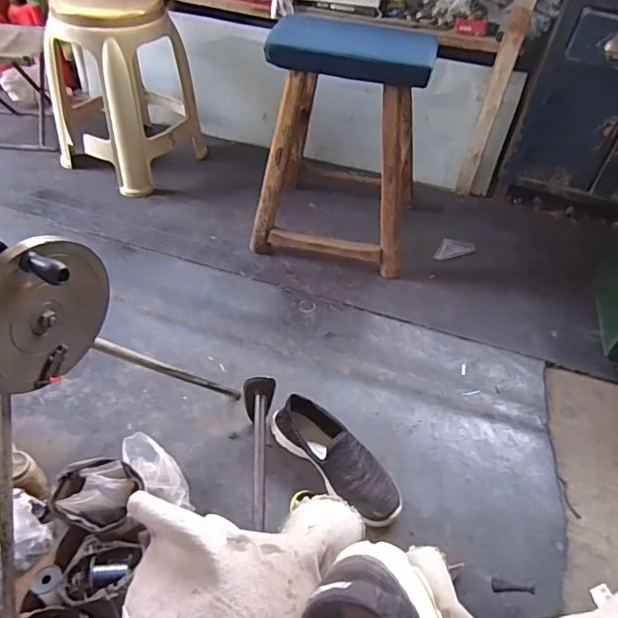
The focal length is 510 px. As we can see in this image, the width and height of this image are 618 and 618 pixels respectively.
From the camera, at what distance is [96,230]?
3.973ft

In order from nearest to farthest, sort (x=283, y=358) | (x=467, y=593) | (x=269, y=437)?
(x=467, y=593)
(x=269, y=437)
(x=283, y=358)

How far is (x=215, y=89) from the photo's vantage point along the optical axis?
1454mm

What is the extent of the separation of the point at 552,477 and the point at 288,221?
83.4cm

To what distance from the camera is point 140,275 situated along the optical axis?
45.65 inches

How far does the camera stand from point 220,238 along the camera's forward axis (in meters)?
1.23

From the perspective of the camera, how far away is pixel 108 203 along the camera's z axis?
128.7cm

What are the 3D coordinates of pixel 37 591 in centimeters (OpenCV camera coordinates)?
(-34.4, 35.8, 64.7)

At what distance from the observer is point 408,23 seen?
48.19 inches

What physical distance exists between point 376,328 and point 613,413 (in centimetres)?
49.4

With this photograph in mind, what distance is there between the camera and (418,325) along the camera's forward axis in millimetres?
1120

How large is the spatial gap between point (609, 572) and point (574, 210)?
94.8 centimetres

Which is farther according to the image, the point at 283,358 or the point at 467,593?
the point at 283,358

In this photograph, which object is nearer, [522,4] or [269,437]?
[269,437]

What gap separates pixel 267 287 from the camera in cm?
115.1

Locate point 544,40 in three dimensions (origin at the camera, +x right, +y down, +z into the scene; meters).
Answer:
(0.532, -0.606, 1.157)

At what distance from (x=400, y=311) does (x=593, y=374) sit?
1.365 ft

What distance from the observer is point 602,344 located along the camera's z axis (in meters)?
1.10

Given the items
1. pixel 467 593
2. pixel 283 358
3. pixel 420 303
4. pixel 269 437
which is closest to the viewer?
pixel 467 593

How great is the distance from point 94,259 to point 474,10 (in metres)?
1.10

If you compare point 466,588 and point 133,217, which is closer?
point 466,588

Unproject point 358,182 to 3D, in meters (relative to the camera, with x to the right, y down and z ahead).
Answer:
(0.133, -0.344, 1.391)

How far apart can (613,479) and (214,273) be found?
2.895 feet
